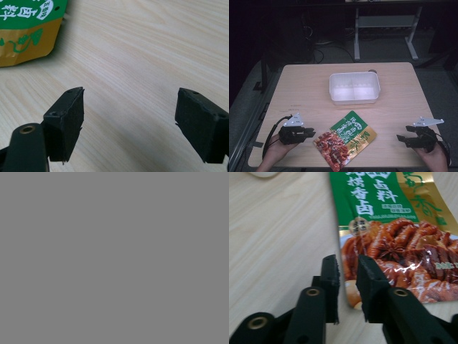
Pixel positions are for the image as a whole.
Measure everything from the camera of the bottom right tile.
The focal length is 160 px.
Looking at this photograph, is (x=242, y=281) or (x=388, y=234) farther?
(x=388, y=234)

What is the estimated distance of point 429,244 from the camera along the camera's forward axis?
18.2 centimetres

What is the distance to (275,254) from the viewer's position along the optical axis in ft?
0.539

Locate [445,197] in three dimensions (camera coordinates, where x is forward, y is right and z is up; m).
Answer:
(0.243, 0.153, 0.091)

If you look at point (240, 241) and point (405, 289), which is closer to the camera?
point (405, 289)

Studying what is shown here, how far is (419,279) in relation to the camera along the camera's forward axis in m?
0.163

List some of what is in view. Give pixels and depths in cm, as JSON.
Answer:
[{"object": "packet", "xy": [404, 244], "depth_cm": 17.9}]

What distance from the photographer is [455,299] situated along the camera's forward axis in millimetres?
162

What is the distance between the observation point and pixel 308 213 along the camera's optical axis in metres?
0.196

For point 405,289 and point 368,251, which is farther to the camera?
point 368,251

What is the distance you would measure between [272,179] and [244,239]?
0.104 m

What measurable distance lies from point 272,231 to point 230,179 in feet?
0.370

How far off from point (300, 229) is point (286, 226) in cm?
1.8

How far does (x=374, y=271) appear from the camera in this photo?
0.275ft

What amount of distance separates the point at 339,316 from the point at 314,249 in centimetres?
7.7

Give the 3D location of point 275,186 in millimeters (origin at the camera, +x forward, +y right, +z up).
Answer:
(209, -96, 100)

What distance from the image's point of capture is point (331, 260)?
96 millimetres

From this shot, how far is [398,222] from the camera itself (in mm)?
192
